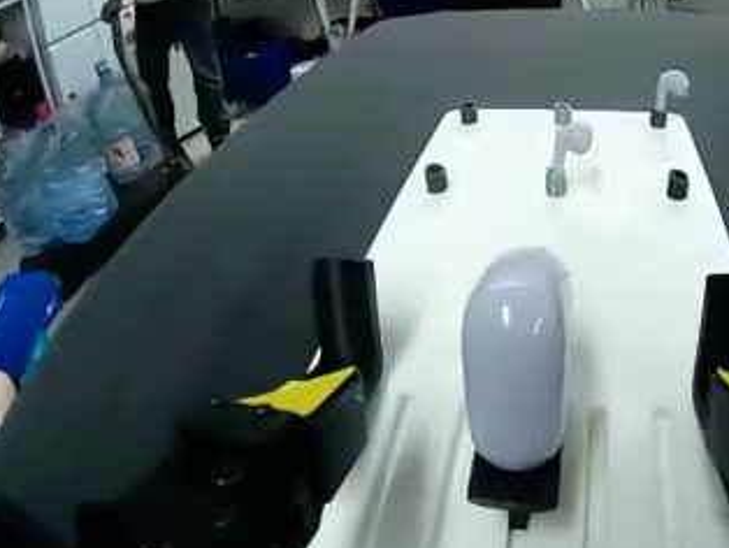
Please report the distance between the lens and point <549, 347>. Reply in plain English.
It's roughly 10.0 cm from the lens.
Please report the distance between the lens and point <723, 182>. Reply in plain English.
It's roughly 20.6 cm from the lens.
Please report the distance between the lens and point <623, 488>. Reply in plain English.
It's roughly 11.3 cm from the lens.
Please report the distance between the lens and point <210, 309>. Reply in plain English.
It's roughly 23.2 cm from the lens.
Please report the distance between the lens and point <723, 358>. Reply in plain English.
It's roughly 10.7 cm from the lens.
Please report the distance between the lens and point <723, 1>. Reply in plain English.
It's roughly 193.3 cm from the lens.
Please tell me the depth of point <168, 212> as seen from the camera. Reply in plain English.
32.1 cm from the camera.
